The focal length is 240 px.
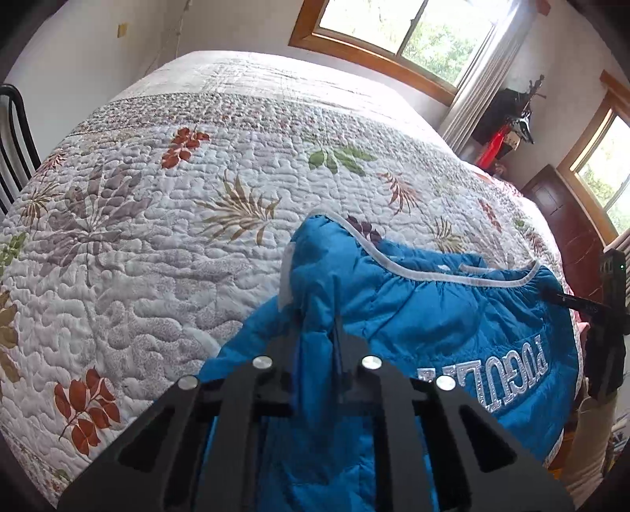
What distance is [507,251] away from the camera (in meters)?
0.380

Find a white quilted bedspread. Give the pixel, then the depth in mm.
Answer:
[157,244], 186 mm

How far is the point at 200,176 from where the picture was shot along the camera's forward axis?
0.247 meters

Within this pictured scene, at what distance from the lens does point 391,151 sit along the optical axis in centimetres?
42.1

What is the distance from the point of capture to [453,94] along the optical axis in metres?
1.542

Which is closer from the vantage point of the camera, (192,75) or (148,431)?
(148,431)

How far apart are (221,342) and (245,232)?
10.6 centimetres

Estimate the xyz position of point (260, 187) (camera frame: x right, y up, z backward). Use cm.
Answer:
(-6.4, 8.2, -26.3)

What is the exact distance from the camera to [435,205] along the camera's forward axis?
1.181ft

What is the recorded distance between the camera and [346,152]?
36.5cm

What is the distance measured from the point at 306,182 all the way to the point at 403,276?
169 mm

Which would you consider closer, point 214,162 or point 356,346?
point 356,346

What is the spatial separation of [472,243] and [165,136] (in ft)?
1.663

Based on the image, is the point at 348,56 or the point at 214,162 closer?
the point at 214,162

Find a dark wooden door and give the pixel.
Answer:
(567, 220)

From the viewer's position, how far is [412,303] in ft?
0.588

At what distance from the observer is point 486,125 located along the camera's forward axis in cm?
161.1

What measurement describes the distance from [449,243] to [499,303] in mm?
122

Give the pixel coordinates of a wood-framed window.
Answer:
[393, 35]

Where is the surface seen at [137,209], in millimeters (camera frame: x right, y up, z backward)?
(-186, 51, -198)

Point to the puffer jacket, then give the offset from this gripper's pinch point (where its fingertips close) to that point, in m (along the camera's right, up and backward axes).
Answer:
[425, 315], offset (0.088, -0.010, -0.045)
